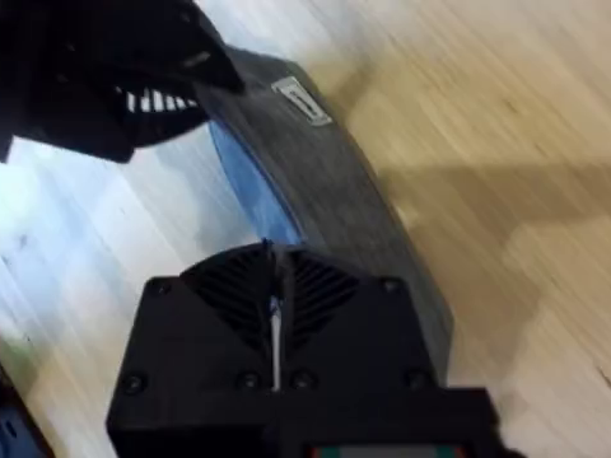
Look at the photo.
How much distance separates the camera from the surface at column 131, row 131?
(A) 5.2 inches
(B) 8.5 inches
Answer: (B)
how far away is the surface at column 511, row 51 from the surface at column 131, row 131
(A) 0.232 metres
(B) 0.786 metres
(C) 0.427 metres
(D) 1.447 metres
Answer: (A)
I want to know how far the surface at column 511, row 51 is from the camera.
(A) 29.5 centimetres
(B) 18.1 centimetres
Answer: (A)
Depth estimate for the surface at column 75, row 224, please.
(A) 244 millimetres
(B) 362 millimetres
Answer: (B)
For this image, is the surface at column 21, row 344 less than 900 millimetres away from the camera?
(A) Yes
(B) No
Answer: (A)
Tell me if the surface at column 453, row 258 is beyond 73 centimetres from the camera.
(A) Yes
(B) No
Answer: (B)
